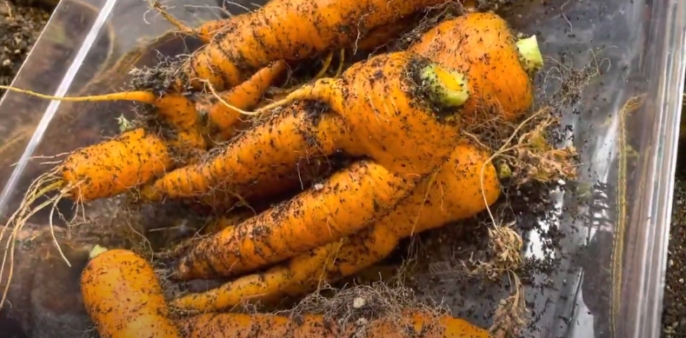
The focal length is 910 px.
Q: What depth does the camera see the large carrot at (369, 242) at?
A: 440 mm
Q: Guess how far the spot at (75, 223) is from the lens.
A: 472 mm
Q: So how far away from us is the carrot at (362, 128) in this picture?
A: 390 mm
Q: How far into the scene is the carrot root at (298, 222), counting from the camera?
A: 424 mm
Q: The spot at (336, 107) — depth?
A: 396 mm
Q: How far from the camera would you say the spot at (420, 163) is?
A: 391 mm
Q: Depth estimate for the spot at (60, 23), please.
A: 505 mm
